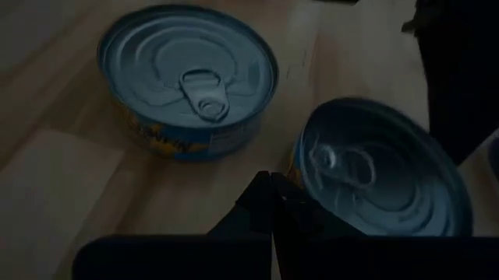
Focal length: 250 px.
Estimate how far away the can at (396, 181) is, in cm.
11.0
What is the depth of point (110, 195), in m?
0.111
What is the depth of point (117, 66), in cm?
11.0
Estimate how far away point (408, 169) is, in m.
0.123
